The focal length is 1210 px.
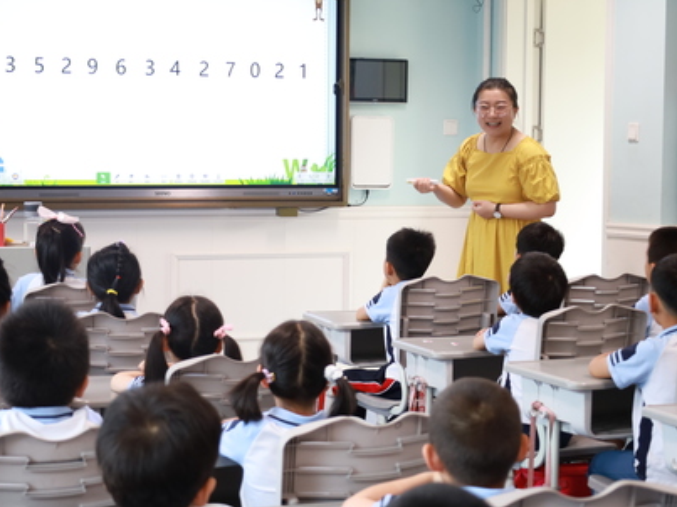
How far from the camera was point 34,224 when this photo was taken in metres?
6.94

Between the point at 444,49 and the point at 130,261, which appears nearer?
the point at 130,261

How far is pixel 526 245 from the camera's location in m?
5.03

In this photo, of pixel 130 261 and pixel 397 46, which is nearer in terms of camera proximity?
pixel 130 261

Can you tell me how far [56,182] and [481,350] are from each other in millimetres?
3698

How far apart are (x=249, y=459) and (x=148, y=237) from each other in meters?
4.82

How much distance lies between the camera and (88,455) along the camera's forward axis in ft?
7.92

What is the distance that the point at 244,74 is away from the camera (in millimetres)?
7459

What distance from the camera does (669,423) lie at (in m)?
3.11

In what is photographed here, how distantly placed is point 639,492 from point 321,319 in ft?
9.79

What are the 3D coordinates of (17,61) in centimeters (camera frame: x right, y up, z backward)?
(-186, 111, -697)

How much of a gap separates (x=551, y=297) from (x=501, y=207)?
1654 millimetres

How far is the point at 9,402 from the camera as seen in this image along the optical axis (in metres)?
2.60

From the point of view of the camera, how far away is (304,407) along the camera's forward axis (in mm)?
2867

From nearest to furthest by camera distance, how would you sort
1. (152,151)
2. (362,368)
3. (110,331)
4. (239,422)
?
(239,422) < (110,331) < (362,368) < (152,151)

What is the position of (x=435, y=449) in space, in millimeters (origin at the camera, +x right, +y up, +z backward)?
(173, -347, -2151)

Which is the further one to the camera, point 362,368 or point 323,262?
point 323,262

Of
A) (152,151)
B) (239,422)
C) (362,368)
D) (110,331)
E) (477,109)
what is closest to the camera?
(239,422)

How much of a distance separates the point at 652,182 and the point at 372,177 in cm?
194

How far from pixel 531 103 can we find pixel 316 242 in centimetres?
171

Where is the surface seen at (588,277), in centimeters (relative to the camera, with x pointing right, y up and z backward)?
(105, -10, -507)

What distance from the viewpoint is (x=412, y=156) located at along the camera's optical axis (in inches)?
318

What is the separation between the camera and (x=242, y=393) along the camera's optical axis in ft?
9.07
